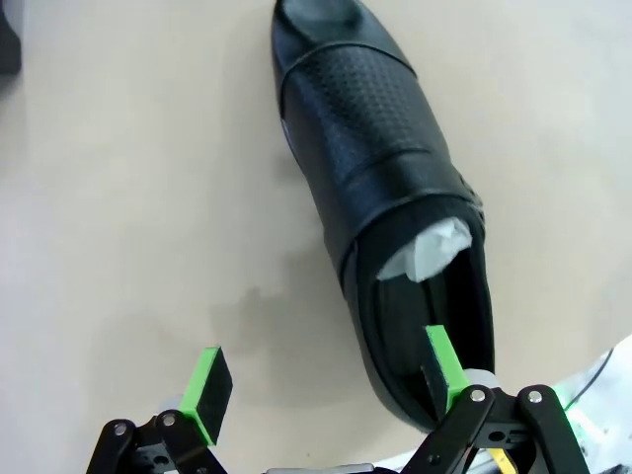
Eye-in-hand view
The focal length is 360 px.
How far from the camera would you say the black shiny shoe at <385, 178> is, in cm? 14.1
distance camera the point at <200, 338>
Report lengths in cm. 22.9
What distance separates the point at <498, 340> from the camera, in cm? 24.4
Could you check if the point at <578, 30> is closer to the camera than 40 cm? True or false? true
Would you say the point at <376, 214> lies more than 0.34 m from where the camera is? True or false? false
